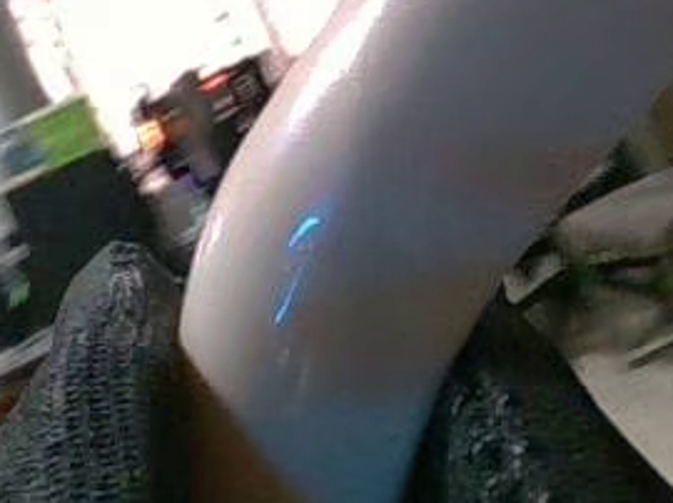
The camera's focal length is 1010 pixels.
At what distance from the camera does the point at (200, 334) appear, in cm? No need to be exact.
Around 8 centimeters.

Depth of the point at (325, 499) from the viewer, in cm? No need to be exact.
Its depth is about 7 centimeters.

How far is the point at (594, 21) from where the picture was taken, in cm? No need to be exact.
Roughly 7 centimeters from the viewpoint.

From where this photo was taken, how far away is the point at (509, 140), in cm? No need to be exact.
Roughly 7 centimeters from the viewpoint.

